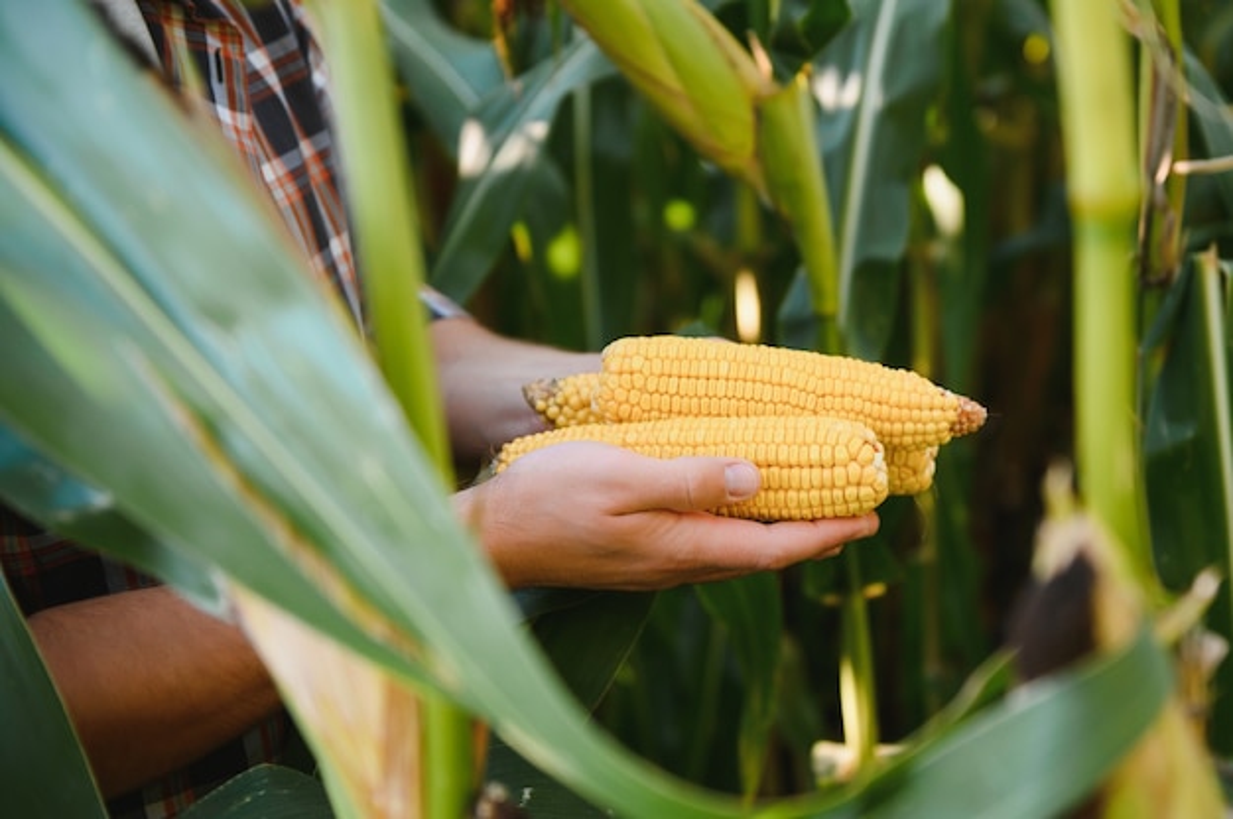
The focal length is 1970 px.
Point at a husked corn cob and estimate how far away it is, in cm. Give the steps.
Pixel: (778, 386)
Edges: (605, 367), (983, 410)
Size in the image = sqrt((983 - 605)^2 + (410 - 367)^2) = 380 px
Actual size ≈ 16.5 cm
Depth = focal length * actual size / size in the image = 1970 * 16.5 / 380 = 85.5 cm
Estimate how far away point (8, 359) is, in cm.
56.4
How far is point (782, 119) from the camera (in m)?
0.891
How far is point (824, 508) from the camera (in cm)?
82.3
